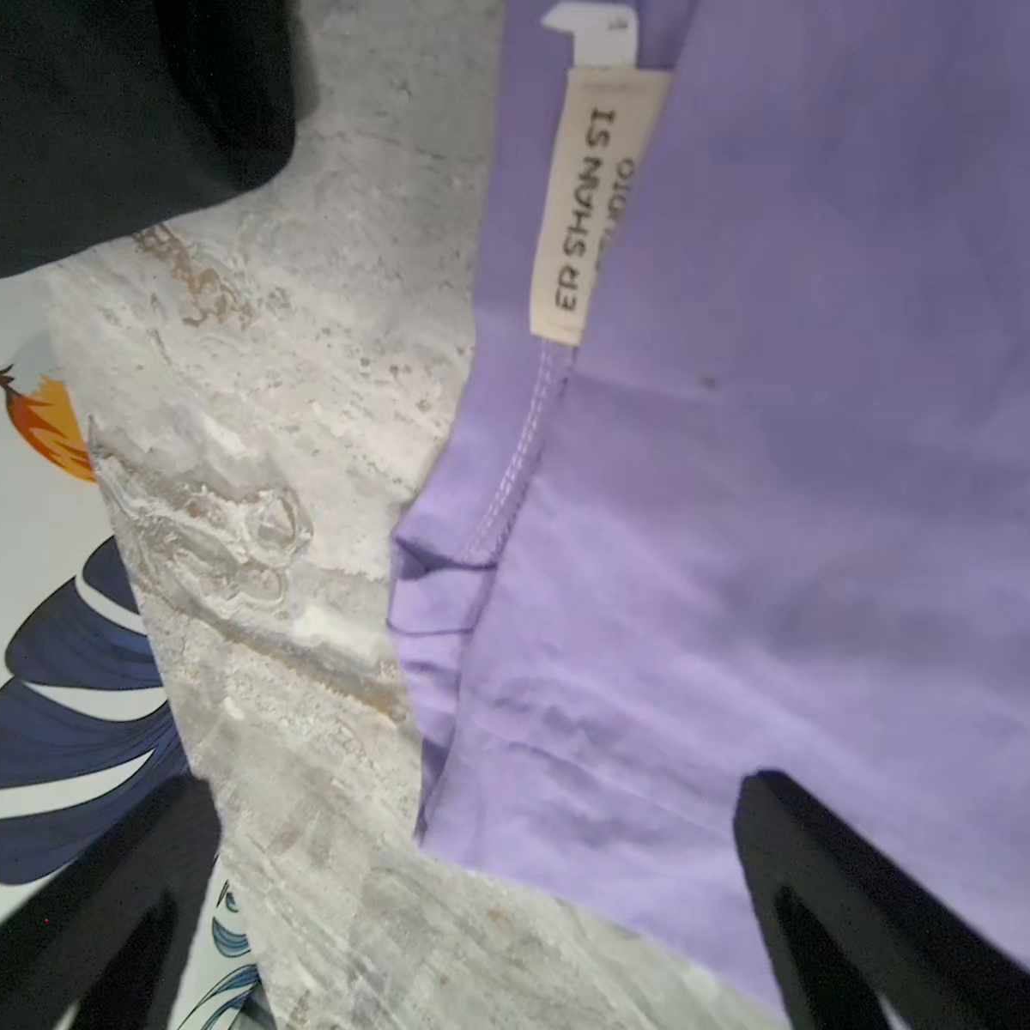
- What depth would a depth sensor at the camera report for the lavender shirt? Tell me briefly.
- The lavender shirt has a depth from the camera of 96 millimeters.
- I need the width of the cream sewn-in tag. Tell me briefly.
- For the cream sewn-in tag, the width is 14 millimeters.
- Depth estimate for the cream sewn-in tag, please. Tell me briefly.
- In this image, the depth of the cream sewn-in tag is roughly 92 millimeters.
